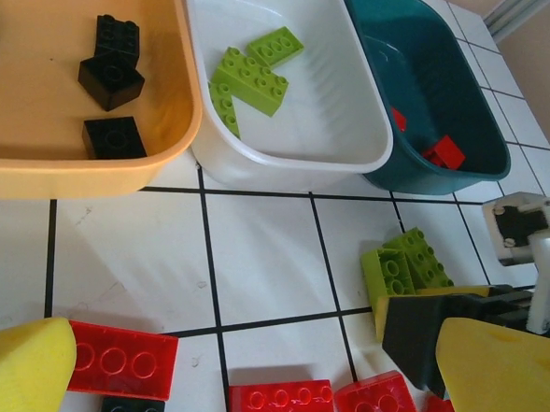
Does the hand show up to the left of the white container at x=326, y=116 in the frame?
A. No B. Yes
-> B.
Can you tell me if the white container at x=326, y=116 is right or left of the orange container at x=46, y=60 in this shot?
A. right B. left
-> A.
Would the fingertips undershoot the level of the white container at x=326, y=116 were the gripper moved 600 mm forward along its axis?
A. Yes B. No
-> B.
